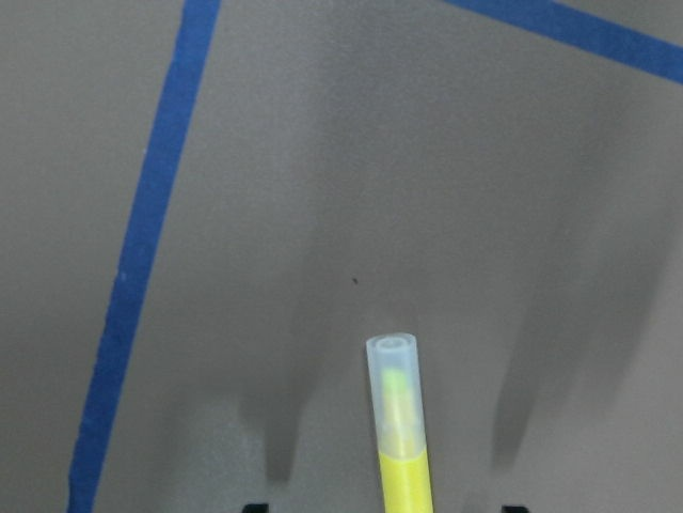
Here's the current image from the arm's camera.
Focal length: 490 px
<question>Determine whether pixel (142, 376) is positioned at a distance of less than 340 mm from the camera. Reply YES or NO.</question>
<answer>YES</answer>
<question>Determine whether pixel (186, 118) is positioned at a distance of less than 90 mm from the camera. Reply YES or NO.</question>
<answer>NO</answer>
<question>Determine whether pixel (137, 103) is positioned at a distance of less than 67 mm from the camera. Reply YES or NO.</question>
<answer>NO</answer>
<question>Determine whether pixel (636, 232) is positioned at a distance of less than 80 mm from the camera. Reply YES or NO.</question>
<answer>NO</answer>
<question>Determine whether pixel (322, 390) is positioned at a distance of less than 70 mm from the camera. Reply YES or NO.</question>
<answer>NO</answer>
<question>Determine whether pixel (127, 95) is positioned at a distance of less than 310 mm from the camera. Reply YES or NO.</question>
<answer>YES</answer>
